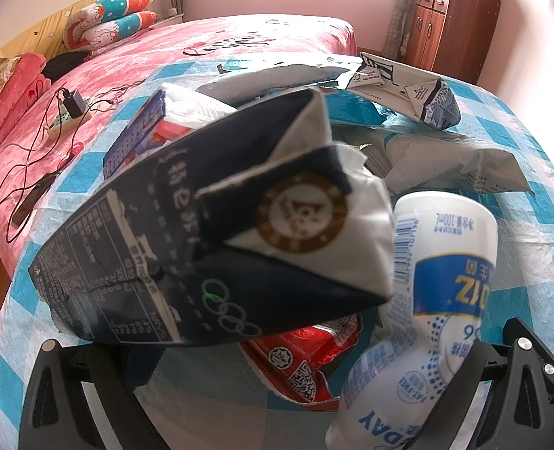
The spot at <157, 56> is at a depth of 26.3 in.
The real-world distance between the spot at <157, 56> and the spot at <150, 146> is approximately 35.7 in.
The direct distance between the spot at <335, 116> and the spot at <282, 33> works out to 33.1 in.
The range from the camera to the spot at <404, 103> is 4.5 in.
